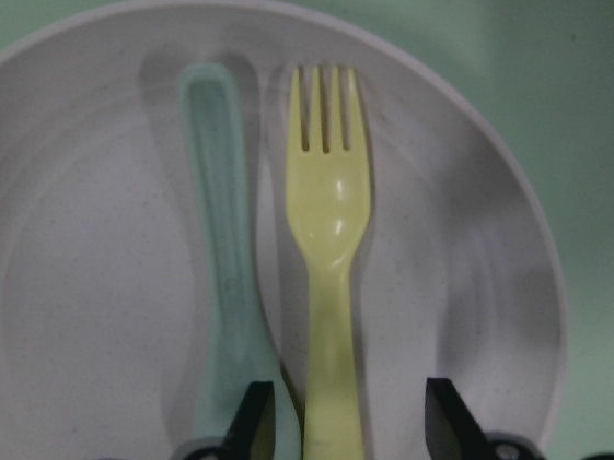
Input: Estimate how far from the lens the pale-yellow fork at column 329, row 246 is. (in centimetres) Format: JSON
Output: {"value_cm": 15.5}
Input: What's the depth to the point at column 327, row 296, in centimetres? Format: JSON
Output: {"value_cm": 15.9}
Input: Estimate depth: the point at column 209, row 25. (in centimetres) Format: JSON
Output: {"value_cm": 13.5}
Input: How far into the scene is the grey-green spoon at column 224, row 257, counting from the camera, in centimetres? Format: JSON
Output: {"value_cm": 16.1}
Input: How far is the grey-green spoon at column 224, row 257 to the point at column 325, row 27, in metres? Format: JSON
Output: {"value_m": 0.074}
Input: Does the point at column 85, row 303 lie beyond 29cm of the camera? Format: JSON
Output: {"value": false}
